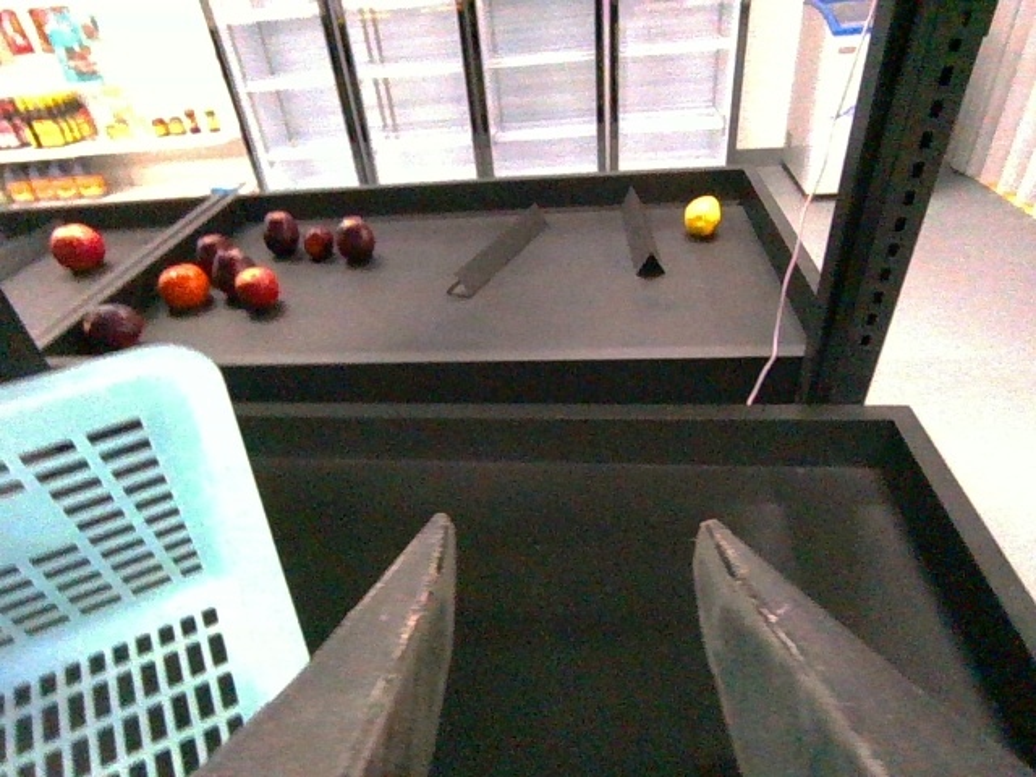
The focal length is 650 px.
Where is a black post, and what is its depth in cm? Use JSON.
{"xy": [926, 41], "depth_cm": 51.3}
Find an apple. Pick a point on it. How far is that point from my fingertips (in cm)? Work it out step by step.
Where the fingertips would meet: at (569, 541), depth: about 10.0 cm
Apple: at (76, 243), depth: about 133.9 cm
Forward = object depth - fingertip depth = 133.9 - 10.0 = 123.9 cm
Right of the fingertips: about -93.4 cm
Down from the fingertips: about -34.3 cm
Distance = sqrt(forward^2 + right^2 + down^2) = sqrt(123.9^2 + (-93.4)^2 + (-34.3)^2) = 158.9 cm
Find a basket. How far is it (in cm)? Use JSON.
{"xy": [149, 624], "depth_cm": 39.2}
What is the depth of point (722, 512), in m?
0.69
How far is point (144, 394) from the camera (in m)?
0.31
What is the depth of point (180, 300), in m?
1.18
